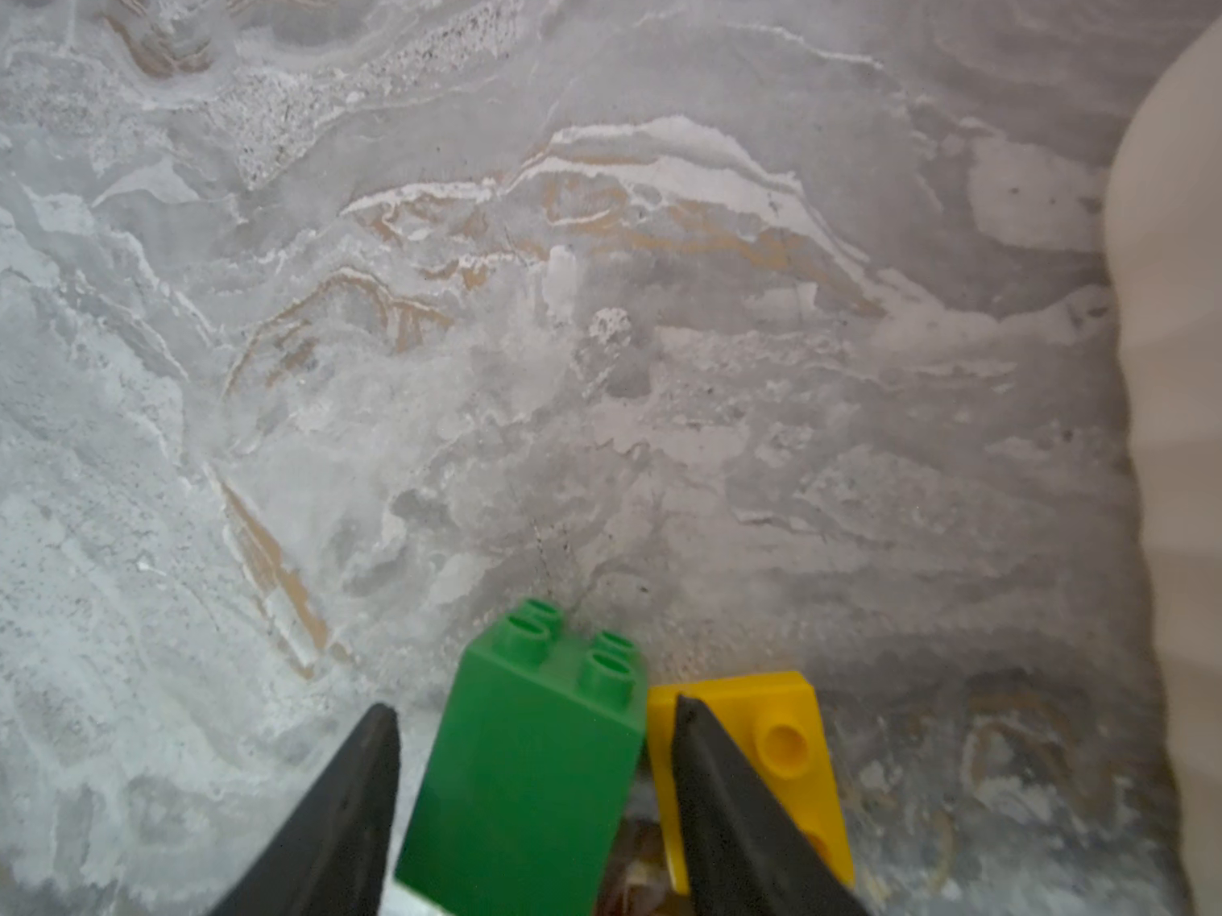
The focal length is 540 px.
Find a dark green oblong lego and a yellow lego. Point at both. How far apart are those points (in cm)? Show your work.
Dark green oblong lego: pixel (529, 773), depth: about 8.7 cm
Yellow lego: pixel (765, 709), depth: about 9.8 cm
Gap in the image plane: about 4.3 cm
Depth gap = 9.8 - 8.7 = 1.1 cm
Total distance = sqrt(gap in the image plane^2 + depth gap^2) = sqrt(4.3^2 + 1.1^2) = 4.4 cm
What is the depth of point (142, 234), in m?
0.158
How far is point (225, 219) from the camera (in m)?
0.151
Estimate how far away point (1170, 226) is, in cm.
8.3
